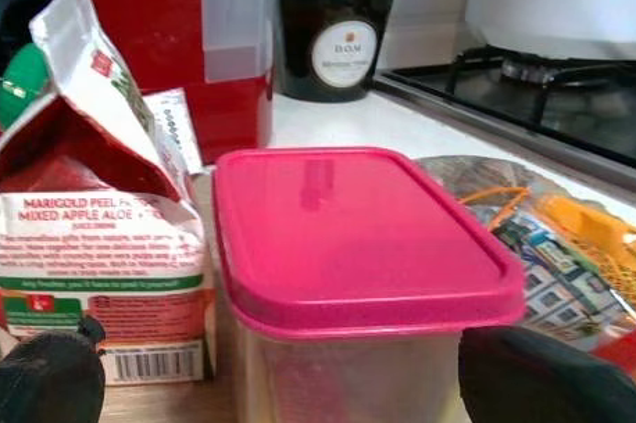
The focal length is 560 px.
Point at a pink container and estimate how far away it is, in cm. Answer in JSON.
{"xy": [360, 272], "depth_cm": 12.0}
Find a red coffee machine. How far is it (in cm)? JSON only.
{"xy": [186, 17], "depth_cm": 32.0}
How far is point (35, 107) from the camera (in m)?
0.129
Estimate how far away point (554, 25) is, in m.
0.409
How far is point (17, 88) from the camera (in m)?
0.145
